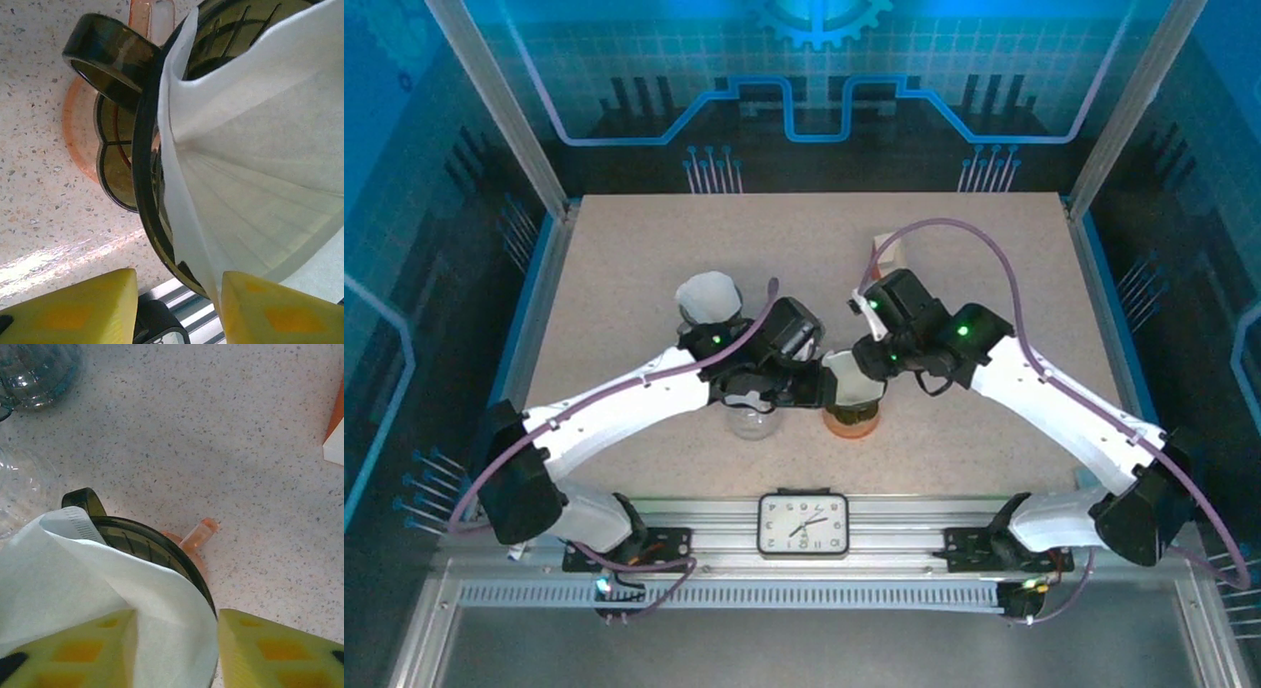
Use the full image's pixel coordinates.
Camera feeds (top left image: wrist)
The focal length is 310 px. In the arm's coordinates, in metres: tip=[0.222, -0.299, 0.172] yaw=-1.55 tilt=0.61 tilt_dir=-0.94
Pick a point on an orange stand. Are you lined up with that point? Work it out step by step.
Orange stand: pixel (152, 14)
Where the gripper would land if it went straight down: (74, 192)
Gap right in the image ~ 0.034 m
Gap up in the image ~ 0.110 m
Image right, in the arm's axes = (cos(yaw), sin(yaw)) = (cos(-1.55), sin(-1.55)) = (0.021, -1.000)
Image up, in the arm's axes = (-sin(yaw), cos(yaw)) = (1.000, 0.021)
Move = gap right * image right + gap up * image up = 0.034 * (0.021, -1.000) + 0.110 * (1.000, 0.021) = (0.111, -0.032) m
New position = tip + move = (0.222, -0.299) + (0.111, -0.032) = (0.333, -0.331) m
Distance to move = sqrt(0.111**2 + (-0.032)**2) = 0.116 m
Lined up (within 0.02 m)? 0.116 >= 0.02, so no
